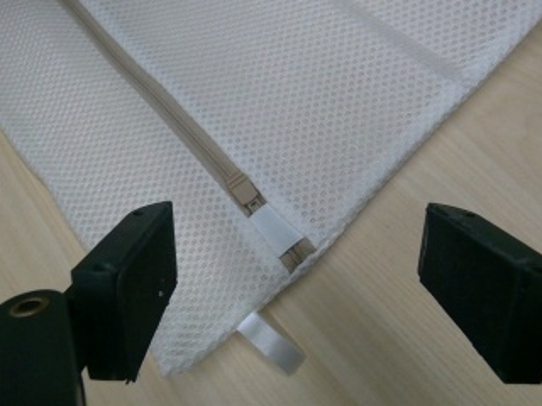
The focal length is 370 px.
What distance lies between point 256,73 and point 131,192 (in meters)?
0.093

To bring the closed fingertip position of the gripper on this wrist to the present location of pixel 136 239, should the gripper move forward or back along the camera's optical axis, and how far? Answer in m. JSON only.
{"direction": "back", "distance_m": 0.035}

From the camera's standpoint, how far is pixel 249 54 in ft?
0.674

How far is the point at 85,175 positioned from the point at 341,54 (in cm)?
15.3

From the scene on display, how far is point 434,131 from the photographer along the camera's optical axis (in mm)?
180

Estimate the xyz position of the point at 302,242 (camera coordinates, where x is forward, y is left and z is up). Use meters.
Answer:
(0.172, -0.015, -0.019)

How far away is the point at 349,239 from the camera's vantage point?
0.171m

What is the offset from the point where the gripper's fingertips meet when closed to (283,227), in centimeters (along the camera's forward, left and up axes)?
(6.4, 0.1, -0.5)

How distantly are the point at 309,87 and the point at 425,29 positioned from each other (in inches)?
2.70

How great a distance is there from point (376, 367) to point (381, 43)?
160 mm

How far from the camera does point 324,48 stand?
0.655 ft

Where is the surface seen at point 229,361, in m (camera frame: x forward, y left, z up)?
(0.164, 0.019, -0.071)

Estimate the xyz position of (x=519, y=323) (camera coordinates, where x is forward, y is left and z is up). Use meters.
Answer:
(0.069, -0.046, -0.023)

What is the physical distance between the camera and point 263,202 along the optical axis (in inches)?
7.14

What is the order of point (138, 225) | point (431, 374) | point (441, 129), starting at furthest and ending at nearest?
point (441, 129) > point (431, 374) > point (138, 225)

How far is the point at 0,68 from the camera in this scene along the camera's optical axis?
0.231 m

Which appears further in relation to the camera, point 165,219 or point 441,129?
point 441,129

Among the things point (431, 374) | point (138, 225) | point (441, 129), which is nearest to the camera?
point (138, 225)

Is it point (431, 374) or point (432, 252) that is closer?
point (432, 252)

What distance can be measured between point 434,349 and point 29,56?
280 millimetres

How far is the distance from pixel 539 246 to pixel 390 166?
2.80 inches

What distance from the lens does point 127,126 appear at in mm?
203

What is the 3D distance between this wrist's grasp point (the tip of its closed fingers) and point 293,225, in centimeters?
6.3

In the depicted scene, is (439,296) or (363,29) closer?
(439,296)

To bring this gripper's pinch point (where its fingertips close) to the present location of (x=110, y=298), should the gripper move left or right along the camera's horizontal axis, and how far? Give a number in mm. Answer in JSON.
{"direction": "left", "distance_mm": 36}

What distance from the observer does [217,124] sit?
0.196m

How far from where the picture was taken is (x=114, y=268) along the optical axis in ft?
0.218
